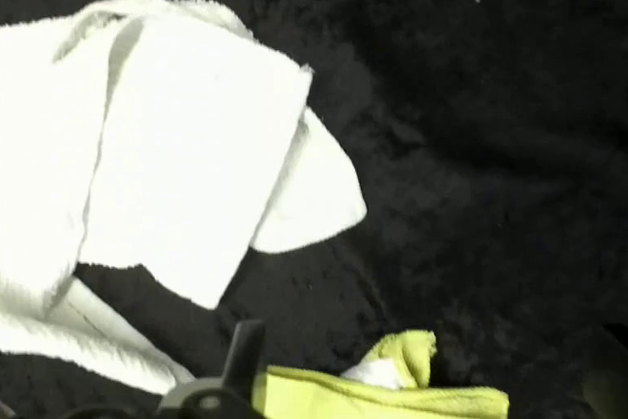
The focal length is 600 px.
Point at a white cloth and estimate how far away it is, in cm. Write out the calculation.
Location: (103, 136)
Opposite edges: (28, 23), (144, 388)
Size in pixels = √((144 - 28)² + (388 - 23)²) = 383 px
Physical size ≈ 21.1 cm
Depth = focal length × physical size / size in pixels = 600 × 21.1 / 383 = 33.1 cm
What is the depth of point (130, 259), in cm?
33.9
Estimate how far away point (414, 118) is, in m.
0.304
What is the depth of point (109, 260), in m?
0.344
